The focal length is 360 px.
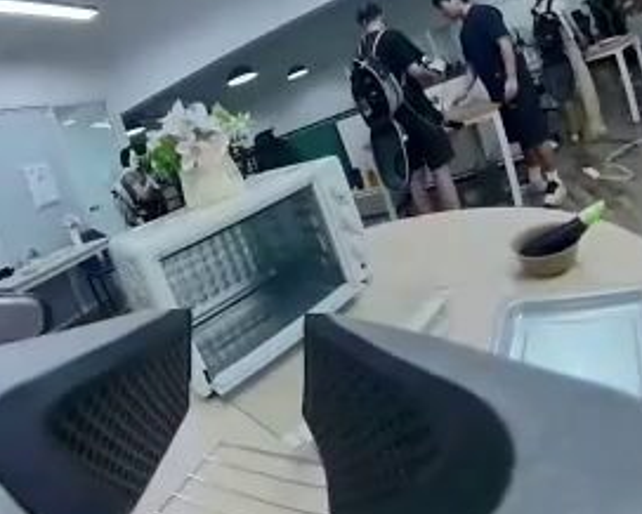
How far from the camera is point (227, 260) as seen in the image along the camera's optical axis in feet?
2.704

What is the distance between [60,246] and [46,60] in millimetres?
2337

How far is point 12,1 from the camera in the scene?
1.587 metres

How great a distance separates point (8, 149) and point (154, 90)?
1957mm

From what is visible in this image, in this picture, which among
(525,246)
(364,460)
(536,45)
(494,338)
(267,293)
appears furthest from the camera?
(536,45)

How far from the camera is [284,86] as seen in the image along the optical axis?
4.391 m

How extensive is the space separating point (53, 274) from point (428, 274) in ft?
9.094

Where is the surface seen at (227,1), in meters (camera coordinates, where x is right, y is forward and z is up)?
(-0.972, 3.124, 2.782)

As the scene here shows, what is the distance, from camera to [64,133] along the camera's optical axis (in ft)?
10.888

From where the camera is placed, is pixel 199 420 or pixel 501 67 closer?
pixel 199 420

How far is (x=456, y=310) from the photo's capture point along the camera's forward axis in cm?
59.1

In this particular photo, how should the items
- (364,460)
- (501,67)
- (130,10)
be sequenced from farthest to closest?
1. (130,10)
2. (501,67)
3. (364,460)

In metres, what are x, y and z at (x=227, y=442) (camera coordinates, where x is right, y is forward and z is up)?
(-0.116, 0.480, -0.257)

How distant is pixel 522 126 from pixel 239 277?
240.6 centimetres

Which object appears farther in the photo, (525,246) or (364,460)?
(525,246)

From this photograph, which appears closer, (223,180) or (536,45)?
(223,180)

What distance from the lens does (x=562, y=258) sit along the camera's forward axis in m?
0.528

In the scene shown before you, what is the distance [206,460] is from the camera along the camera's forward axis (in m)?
0.456

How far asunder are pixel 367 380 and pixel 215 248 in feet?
2.484

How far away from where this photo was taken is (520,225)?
0.744 meters

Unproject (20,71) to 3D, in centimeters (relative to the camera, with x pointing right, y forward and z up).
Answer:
(-339.8, 273.9, 187.8)

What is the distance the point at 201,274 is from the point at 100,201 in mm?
3790

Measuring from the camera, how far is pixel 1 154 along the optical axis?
2611mm
